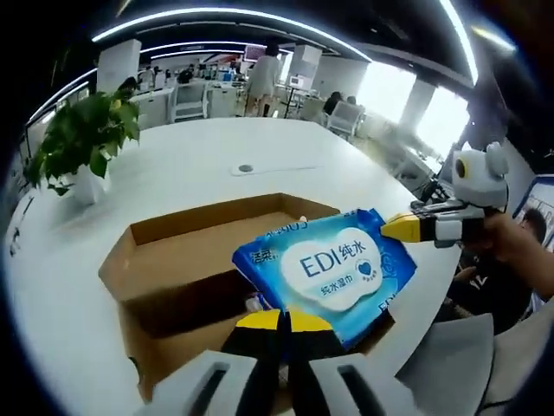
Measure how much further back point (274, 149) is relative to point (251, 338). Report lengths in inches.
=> 21.7
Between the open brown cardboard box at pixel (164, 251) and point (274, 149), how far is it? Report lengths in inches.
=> 20.8
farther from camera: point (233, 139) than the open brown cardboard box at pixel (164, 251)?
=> yes
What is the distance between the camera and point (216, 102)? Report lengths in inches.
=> 85.7
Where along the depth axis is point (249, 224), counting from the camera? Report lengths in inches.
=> 12.5
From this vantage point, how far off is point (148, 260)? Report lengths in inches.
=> 7.8
